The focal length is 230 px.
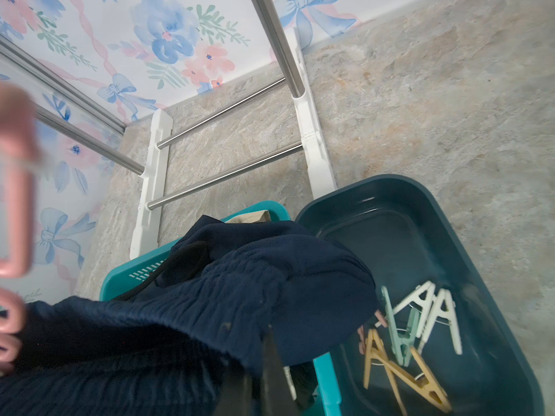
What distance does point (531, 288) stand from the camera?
0.263 meters

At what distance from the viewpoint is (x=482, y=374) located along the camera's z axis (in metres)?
0.247

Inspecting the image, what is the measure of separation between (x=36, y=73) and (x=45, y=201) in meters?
0.320

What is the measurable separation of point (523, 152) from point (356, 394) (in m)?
0.340

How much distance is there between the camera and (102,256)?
0.576m

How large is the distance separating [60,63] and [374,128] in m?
0.802

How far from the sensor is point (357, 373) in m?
0.287

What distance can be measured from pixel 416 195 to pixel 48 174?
2.843ft

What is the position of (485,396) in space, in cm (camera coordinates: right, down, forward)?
(20.0, 17.0, 23.9)

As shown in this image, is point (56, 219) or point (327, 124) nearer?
point (327, 124)

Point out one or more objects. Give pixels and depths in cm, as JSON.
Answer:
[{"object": "dark teal tray", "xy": [394, 231], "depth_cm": 32.7}, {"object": "clothespins", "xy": [411, 324], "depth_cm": 28.0}]

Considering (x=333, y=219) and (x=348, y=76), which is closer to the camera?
(x=333, y=219)

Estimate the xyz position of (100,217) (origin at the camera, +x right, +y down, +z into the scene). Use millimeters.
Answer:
(-514, 26, 640)

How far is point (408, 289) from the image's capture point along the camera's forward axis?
298 mm

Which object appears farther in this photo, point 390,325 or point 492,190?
point 492,190

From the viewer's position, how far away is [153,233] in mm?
499

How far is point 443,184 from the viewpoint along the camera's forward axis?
1.078 ft

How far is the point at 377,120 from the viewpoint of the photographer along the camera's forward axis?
15.74 inches
